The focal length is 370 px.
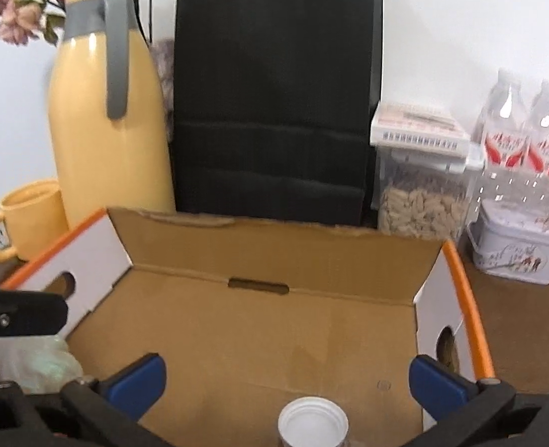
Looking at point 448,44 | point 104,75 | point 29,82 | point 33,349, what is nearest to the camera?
point 33,349

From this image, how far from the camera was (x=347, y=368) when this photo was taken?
26.0cm

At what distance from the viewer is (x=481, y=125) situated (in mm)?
419

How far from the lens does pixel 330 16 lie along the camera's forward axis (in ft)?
1.162

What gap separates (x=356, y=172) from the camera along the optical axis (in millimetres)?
415

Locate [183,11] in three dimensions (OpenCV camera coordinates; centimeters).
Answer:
(-11.7, -27.4, 41.5)

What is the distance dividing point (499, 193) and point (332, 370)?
323 mm

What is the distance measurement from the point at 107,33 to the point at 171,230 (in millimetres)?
200

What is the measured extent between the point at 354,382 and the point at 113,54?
0.341 meters

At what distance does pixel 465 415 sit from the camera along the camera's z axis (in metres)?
0.065

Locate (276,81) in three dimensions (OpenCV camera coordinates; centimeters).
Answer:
(0.2, -16.4, 41.1)

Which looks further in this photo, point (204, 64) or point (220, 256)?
point (204, 64)

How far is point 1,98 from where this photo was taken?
2.477ft

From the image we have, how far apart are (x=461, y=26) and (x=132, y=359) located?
0.528 m

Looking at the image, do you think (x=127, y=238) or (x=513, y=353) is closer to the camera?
(x=513, y=353)

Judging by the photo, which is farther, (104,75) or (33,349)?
(104,75)

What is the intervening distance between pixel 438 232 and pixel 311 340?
20.0 cm

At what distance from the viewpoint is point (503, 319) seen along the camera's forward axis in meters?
0.304

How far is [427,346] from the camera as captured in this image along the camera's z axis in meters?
0.256

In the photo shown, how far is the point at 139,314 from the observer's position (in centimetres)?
31.8

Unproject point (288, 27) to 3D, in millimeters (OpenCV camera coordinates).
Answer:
(14, -222, 380)

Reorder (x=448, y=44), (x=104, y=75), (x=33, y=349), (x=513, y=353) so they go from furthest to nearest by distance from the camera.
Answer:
(x=448, y=44), (x=104, y=75), (x=513, y=353), (x=33, y=349)

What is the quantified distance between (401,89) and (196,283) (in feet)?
1.186
